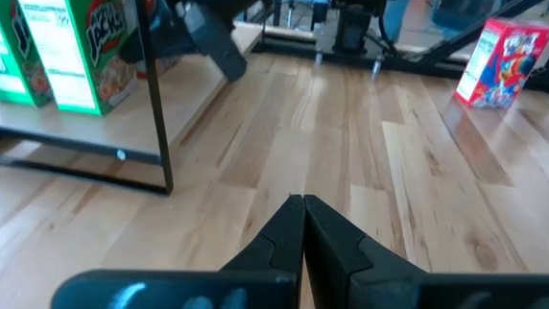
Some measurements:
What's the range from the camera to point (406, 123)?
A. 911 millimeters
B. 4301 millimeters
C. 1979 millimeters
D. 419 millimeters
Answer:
D.
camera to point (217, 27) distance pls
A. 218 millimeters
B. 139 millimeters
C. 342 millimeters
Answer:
A.
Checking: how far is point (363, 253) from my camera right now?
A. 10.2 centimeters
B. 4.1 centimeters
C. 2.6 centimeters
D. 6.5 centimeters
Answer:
D.
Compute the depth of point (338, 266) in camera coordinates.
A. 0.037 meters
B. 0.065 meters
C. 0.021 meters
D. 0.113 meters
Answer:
B.
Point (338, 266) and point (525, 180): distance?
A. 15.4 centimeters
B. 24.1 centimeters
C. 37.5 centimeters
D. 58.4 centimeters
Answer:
C.
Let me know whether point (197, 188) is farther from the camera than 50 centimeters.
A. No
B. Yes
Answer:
A.
